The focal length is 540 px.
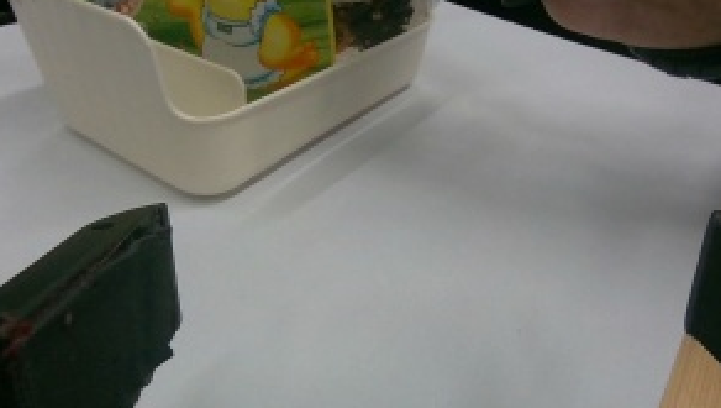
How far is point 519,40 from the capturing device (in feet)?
1.63

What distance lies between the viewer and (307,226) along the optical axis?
265mm

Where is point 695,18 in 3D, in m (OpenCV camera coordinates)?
(0.137, -0.076, 0.213)

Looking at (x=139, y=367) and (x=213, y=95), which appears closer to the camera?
(x=139, y=367)

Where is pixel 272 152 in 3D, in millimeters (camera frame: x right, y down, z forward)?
(-46, -27, 285)

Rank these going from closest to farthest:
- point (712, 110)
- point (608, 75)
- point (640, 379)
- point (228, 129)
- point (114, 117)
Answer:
point (640, 379) → point (228, 129) → point (114, 117) → point (712, 110) → point (608, 75)

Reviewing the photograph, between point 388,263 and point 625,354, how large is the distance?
0.353ft

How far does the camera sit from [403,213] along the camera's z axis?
0.28m

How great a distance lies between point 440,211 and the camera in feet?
0.93

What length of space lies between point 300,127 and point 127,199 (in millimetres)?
95

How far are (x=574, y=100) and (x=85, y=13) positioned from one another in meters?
0.33

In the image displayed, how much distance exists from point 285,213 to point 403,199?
64 millimetres

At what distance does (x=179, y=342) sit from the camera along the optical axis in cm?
20.6

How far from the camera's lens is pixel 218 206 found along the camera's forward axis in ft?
0.89

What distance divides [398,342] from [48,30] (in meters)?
0.21

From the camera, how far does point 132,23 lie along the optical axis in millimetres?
211

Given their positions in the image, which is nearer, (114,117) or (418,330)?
(418,330)

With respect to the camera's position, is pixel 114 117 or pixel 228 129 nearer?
pixel 228 129

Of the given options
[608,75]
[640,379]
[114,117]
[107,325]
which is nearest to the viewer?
[107,325]

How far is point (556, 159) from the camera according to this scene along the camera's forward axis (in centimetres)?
33.3

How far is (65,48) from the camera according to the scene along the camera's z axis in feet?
0.84

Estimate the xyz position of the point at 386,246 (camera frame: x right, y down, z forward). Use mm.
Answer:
(13, 20, 258)
